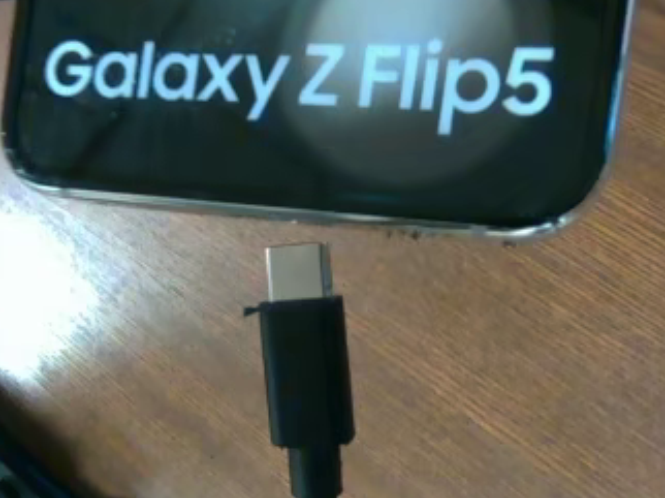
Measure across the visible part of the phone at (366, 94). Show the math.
Actual size ≈ 7.1 cm
Opposite edges: (7, 94), (618, 94)
Size in the image = 618 - 7 = 611 px
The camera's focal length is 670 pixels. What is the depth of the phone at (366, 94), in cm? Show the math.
Depth = focal length * actual size / size in the image = 670 * 7.1 / 611 = 7.8 cm
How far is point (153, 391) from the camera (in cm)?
34.3
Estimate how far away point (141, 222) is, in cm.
34.9
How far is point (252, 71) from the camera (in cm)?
7.5
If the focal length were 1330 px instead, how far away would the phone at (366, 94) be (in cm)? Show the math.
Depth = focal length * actual size / size in the image = 1330 * 7.1 / 611 = 15.5 cm
